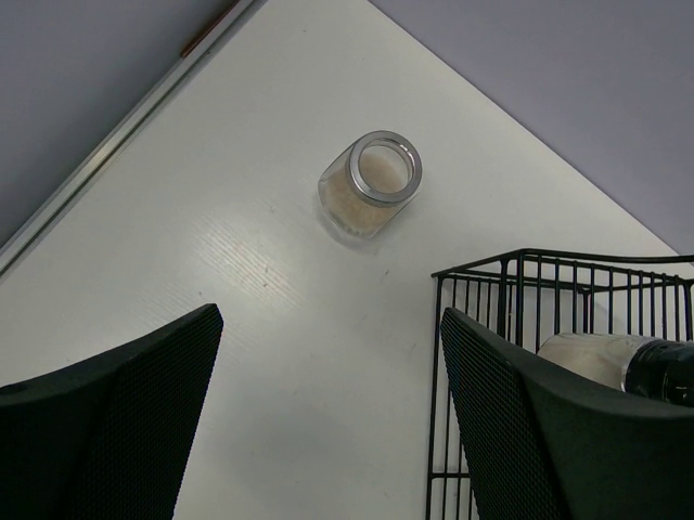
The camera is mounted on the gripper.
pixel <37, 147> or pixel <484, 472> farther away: pixel <37, 147>
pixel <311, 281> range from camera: 451 mm
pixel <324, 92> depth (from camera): 483 mm
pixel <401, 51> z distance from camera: 512 mm
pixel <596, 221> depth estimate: 533 mm
